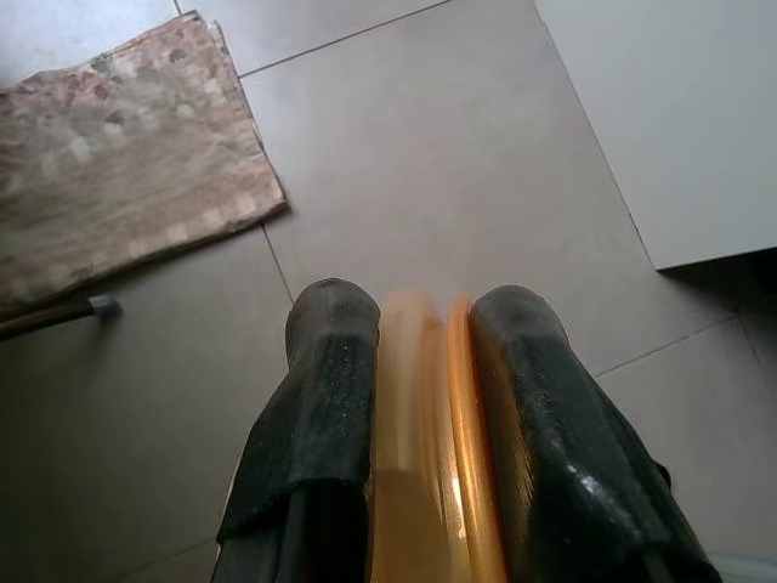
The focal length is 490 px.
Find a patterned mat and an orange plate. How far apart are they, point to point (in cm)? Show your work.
Patterned mat: pixel (123, 145), depth ≈ 69.9 cm
Orange plate: pixel (425, 425), depth ≈ 7.9 cm
Difference across the image ≈ 45.1 cm
Depth difference = 69.9 - 7.9 = 62.0 cm
Straight-line distance = √(difference across the image² + depth difference²) = √(45.1² + 62.0²) = 76.7 cm
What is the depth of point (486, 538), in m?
0.067
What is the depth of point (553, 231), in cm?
71.0
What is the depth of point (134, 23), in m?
0.715
